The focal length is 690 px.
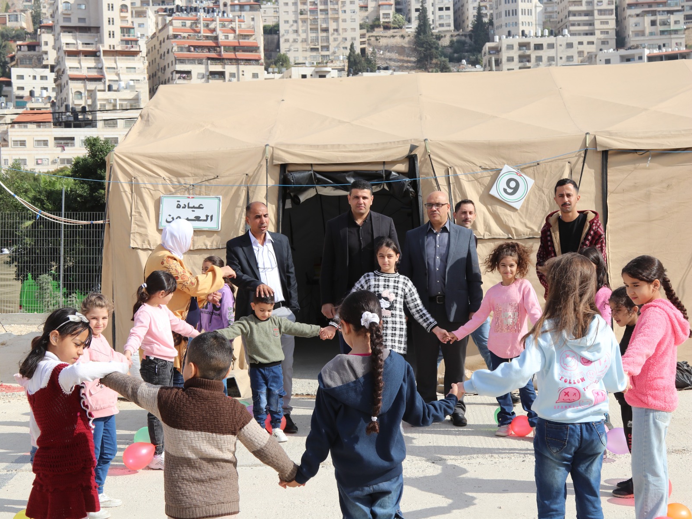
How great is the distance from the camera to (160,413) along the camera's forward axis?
2564 millimetres

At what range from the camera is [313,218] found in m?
9.57

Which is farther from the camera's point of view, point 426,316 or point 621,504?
point 426,316

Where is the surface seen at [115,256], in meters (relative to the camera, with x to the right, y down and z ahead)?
(-2.25, -0.03, 6.75)

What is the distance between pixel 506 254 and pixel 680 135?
267 cm

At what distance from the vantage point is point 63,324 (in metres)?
3.00

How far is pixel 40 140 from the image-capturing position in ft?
246

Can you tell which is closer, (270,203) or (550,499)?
(550,499)

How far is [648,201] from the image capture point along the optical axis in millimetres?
6449

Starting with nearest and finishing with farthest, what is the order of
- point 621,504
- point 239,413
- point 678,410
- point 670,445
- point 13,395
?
point 239,413 → point 621,504 → point 670,445 → point 678,410 → point 13,395

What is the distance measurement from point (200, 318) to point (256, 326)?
3.82 feet

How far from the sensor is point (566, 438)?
8.93 ft

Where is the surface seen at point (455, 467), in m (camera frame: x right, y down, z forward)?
(0.69, 1.31, 4.36)

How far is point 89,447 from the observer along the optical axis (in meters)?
3.01

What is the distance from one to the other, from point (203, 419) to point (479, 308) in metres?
2.93

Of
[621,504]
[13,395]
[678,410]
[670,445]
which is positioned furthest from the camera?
[13,395]

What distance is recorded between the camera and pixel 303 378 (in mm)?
7023

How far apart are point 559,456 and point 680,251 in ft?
14.5

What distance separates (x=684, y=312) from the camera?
11.4ft

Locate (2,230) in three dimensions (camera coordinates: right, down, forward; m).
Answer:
(-5.65, -0.48, 11.38)

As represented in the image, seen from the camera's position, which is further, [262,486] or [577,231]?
[577,231]

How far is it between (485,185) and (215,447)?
461cm

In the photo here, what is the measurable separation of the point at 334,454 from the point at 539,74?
6.49m
